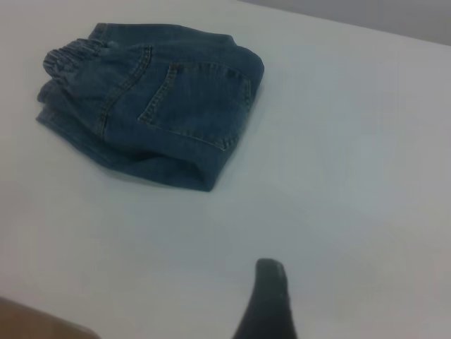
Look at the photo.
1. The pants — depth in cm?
50.7
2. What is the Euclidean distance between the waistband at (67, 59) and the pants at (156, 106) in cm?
11.8
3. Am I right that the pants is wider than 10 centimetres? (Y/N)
Y
